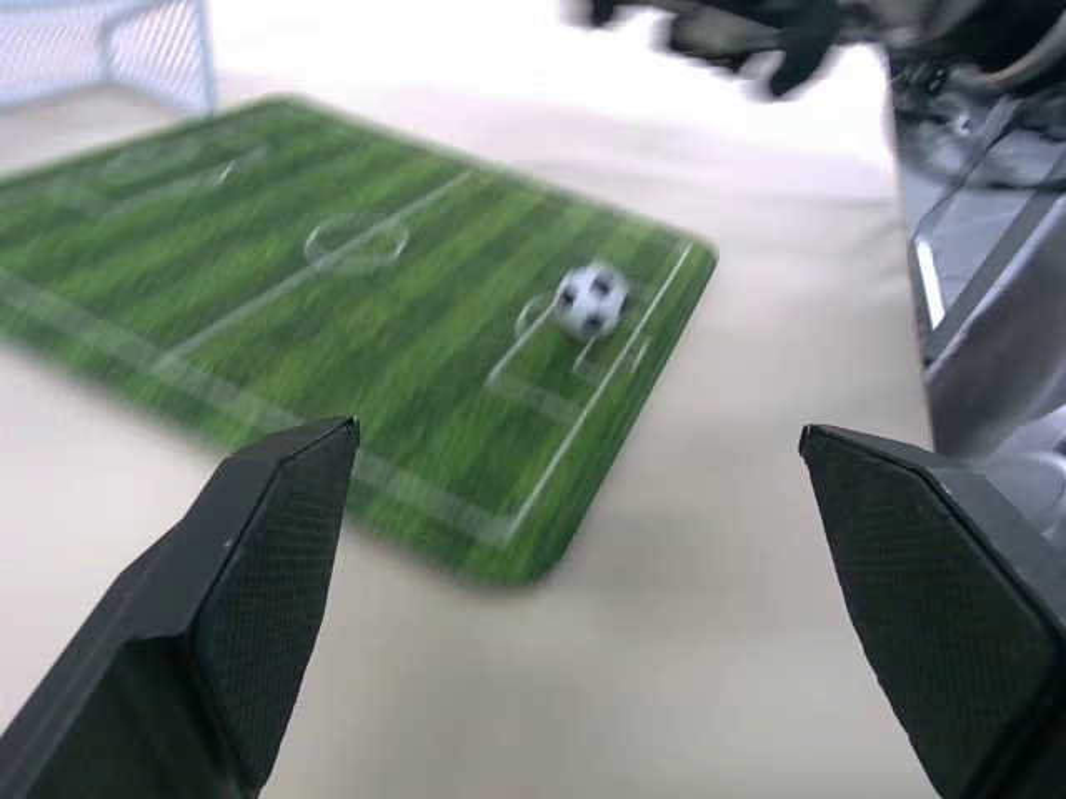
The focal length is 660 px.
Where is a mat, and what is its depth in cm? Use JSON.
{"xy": [250, 317], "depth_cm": 19.5}
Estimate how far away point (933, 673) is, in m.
0.070
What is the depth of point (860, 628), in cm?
8.5
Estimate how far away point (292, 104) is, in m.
0.328
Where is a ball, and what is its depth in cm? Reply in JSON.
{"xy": [590, 300], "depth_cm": 22.0}
